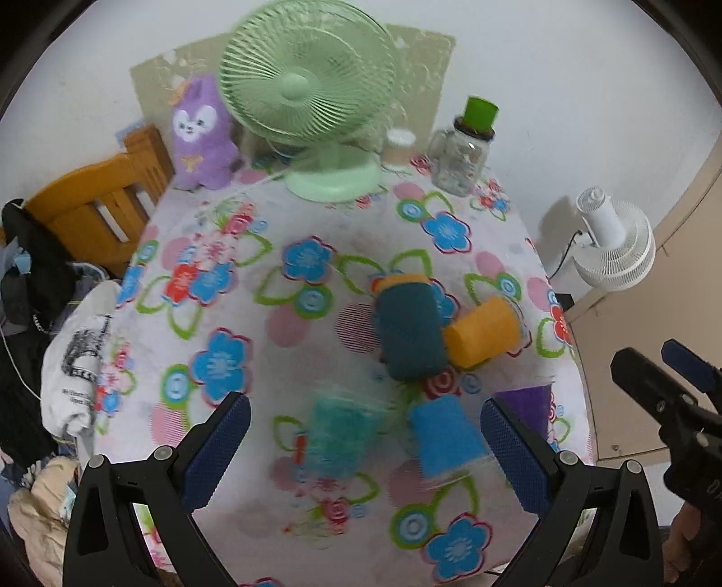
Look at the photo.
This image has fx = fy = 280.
how far between pixel (270, 142) and pixel (401, 373)
a) 12 cm
b) 25 cm
c) 51 cm
d) 104 cm
Answer:
c
Estimate the camera's range to pixel (247, 526).
a) 10 cm
b) 21 cm
Answer:
b
Tell me the distance between the camera and pixel (401, 373).
a) 48 cm
b) 16 cm
c) 28 cm
Answer:
c
Judge whether pixel (325, 282) lies more than 50 cm away from the camera.
a) Yes
b) No
Answer:
b
I want to know how far pixel (270, 142) is from the camera.
a) 10 cm
b) 47 cm
c) 21 cm
Answer:
b
Estimate depth: pixel (365, 305).
a) 109 cm
b) 19 cm
c) 61 cm
d) 35 cm
Answer:
d
How much more distant from the viewpoint is pixel (491, 183) than pixel (492, 306)?
a) 36 cm
b) 22 cm
Answer:
b
